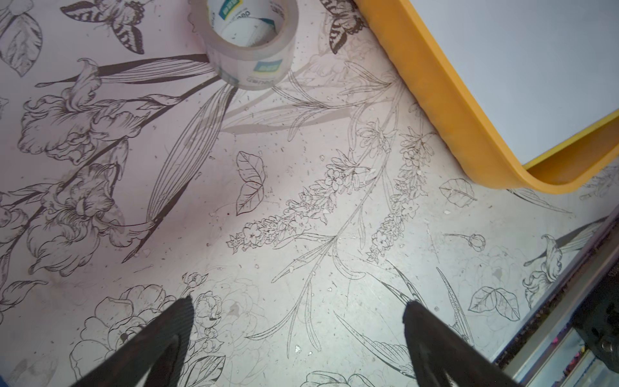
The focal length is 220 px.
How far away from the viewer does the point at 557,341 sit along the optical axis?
25.8cm

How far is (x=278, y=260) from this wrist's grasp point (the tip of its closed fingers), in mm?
142

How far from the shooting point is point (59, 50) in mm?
233

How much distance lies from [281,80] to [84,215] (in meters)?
0.245

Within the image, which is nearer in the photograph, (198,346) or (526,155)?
(198,346)

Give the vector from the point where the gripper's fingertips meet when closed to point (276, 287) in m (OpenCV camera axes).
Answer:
(-0.024, 0.047, 0.135)

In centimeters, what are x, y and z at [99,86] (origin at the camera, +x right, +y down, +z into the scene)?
(-21.5, -10.4, 23.4)

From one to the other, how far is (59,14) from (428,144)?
0.446m

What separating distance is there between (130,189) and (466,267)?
1.266 feet

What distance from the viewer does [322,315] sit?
232 millimetres

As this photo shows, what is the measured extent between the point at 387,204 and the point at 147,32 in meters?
0.332

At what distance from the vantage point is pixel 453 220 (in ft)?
0.862

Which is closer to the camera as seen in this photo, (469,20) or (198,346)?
(198,346)

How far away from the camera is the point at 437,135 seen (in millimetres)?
275

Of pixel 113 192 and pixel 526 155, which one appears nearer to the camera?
pixel 113 192

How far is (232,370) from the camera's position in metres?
0.217

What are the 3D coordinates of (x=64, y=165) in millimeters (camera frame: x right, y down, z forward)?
(-238, -23, 221)

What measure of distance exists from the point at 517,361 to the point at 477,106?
27.7 centimetres

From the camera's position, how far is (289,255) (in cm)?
23.6

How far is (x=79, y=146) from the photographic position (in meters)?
0.224

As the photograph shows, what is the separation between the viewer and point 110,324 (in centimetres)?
20.9

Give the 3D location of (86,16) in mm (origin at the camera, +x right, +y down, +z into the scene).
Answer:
(-237, -180, 241)

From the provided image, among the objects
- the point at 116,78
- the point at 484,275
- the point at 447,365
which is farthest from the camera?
the point at 484,275

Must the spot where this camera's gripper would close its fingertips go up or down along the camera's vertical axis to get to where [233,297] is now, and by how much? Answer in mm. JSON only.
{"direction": "down", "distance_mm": 54}

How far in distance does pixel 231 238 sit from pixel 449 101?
263 mm

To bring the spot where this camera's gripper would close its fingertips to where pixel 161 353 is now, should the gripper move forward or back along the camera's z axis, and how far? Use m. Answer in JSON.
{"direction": "back", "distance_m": 0.021}

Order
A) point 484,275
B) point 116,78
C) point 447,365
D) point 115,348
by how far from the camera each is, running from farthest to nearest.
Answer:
point 484,275 → point 116,78 → point 115,348 → point 447,365
